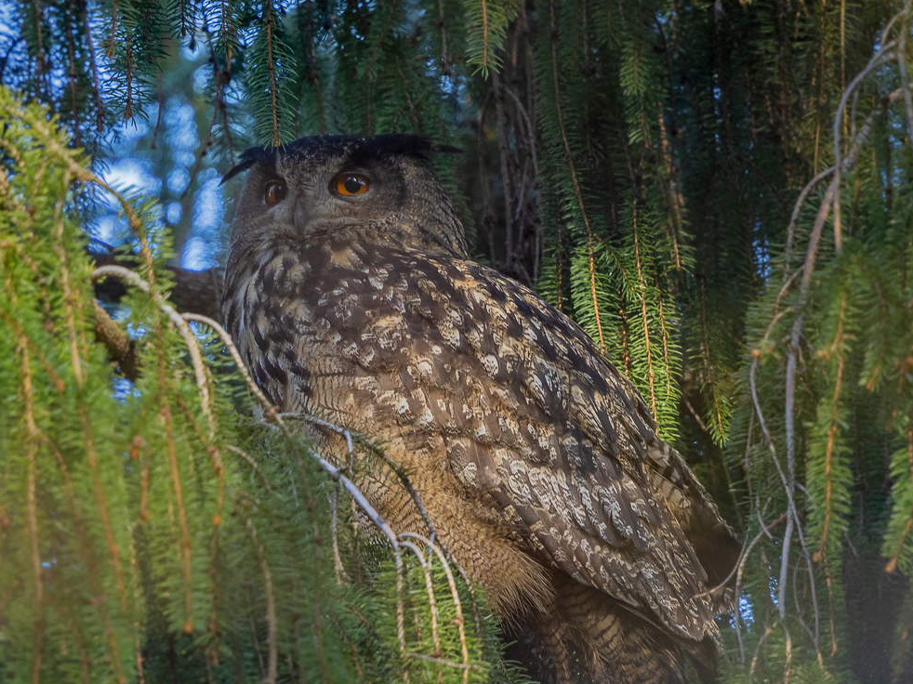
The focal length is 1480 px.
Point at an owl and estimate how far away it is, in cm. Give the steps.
Pixel: (480, 420)
Edges: (254, 148), (706, 683)
Size in pixels = sqrt((706 - 254)^2 + (683 - 148)^2) = 700 px
Real size ≈ 57.0 cm
Distance from the camera = focal length * real size / size in pixels = 1480 * 57.0 / 700 = 120.5 cm
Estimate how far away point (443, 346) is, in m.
1.184
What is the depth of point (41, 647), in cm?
71.0
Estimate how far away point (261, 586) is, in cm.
77.2
